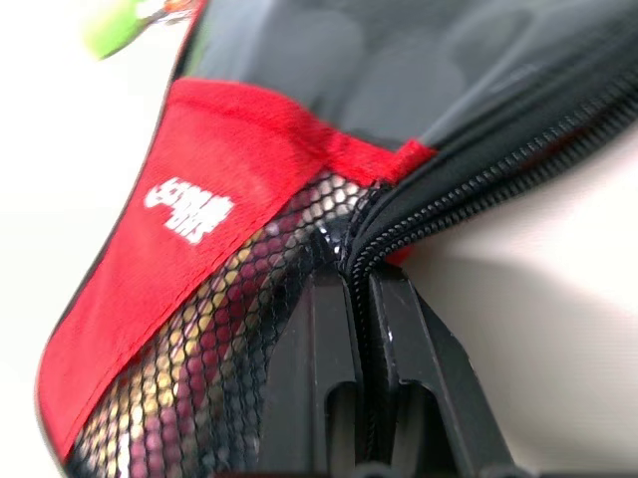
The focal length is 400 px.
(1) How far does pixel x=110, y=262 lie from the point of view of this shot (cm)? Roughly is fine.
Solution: 13 centimeters
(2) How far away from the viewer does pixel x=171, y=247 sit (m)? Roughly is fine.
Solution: 0.11 meters
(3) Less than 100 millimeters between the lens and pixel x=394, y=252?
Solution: yes
